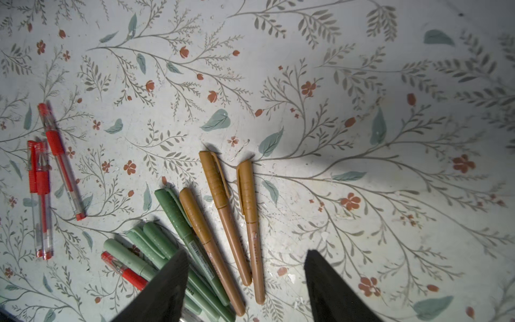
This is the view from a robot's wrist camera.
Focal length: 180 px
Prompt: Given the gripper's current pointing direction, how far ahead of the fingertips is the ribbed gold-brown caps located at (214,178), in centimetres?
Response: 9.4 centimetres

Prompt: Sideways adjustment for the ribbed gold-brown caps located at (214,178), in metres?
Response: 0.037 metres left

